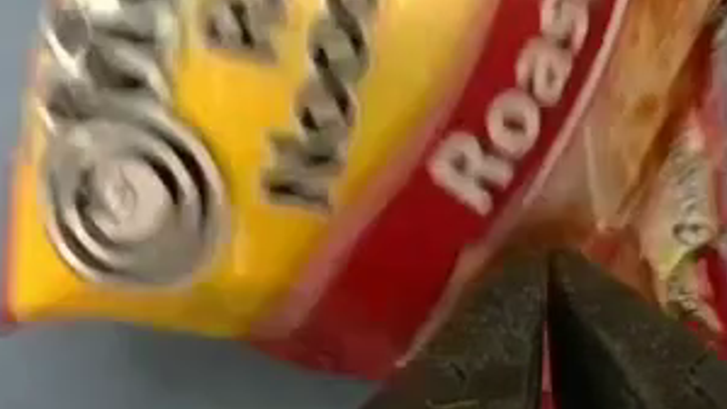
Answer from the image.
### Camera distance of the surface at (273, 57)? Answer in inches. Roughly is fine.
Maybe 4 inches.

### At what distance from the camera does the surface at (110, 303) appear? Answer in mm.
103 millimeters, roughly.

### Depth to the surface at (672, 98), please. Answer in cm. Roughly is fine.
Somewhere near 10 centimeters.

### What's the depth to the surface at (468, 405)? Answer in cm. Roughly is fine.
Around 6 centimeters.

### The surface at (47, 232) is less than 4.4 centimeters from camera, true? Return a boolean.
False

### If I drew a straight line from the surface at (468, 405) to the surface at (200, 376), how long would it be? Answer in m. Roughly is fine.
I'd say 0.07 meters.

